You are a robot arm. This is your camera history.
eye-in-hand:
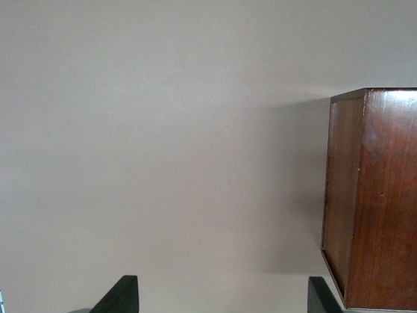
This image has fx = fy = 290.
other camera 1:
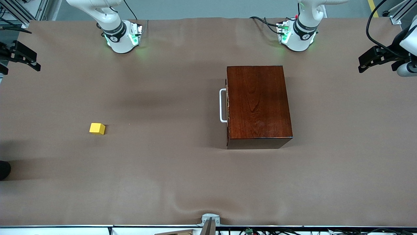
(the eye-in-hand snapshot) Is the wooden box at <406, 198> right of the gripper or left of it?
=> right
